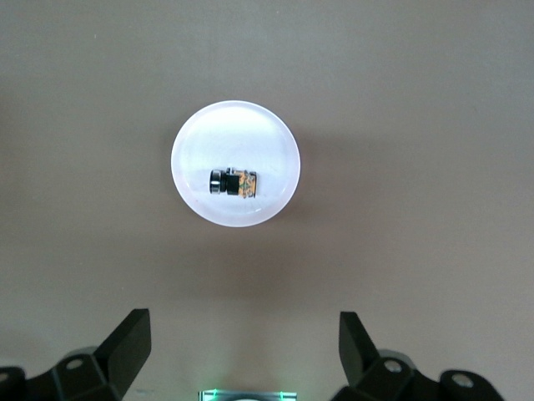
the plate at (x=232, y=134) left/right of gripper:
Left
remaining end effector advance to the plate:
31.7 centimetres
Gripper-view vertical move to the plate:
Up
